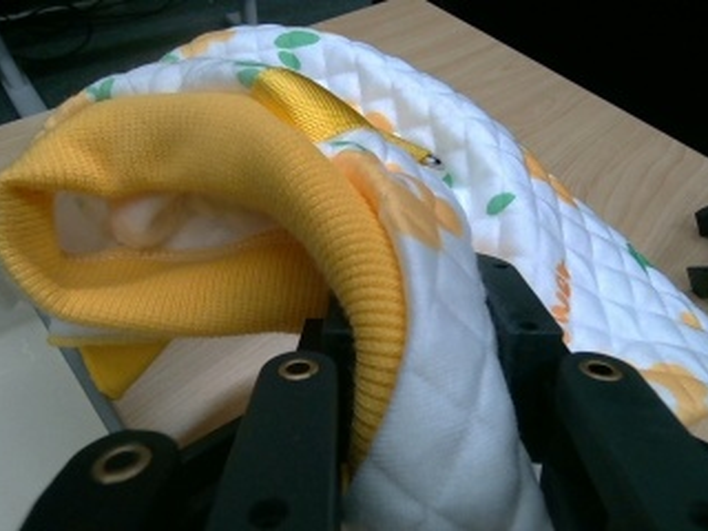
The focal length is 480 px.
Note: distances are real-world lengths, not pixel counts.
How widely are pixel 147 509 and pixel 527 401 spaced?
58 mm

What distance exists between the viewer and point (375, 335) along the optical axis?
2.93 inches

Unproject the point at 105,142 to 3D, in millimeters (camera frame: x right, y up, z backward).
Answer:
(-46, 23, -91)

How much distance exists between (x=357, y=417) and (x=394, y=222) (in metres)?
0.03

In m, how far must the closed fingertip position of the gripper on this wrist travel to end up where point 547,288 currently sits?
0.04

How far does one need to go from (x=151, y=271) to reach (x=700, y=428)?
0.30m

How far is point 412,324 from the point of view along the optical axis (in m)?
0.07

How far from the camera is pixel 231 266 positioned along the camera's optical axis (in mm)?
103

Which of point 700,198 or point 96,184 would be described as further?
point 700,198

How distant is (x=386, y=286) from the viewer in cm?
7.6

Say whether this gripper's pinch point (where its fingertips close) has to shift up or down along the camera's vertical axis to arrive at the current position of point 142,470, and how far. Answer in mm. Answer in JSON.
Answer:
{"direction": "down", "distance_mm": 17}

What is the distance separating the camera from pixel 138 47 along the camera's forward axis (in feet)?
5.23

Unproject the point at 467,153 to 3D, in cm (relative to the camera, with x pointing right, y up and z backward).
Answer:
(3.6, 3.5, -14.9)

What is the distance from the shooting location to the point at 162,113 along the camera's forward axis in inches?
3.53

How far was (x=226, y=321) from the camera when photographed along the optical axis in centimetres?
10.5

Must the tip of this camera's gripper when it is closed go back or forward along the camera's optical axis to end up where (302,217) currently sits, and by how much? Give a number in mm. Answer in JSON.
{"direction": "back", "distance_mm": 29}

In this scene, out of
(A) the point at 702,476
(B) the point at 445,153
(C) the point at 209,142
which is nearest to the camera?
(A) the point at 702,476

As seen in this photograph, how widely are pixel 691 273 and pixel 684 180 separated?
12.7 centimetres

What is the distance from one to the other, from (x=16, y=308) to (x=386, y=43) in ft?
1.30

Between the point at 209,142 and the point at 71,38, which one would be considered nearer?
the point at 209,142

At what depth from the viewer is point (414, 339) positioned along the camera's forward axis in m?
0.07

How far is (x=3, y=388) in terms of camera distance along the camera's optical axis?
0.815 feet

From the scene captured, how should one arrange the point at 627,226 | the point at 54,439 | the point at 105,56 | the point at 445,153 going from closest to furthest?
the point at 445,153
the point at 54,439
the point at 627,226
the point at 105,56

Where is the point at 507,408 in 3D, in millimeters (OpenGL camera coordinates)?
(23, -22, -72)

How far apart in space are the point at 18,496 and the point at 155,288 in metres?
0.19

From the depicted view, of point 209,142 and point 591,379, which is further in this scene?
point 209,142

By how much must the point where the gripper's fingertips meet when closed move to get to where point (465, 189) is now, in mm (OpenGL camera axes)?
(20, 31, -35)
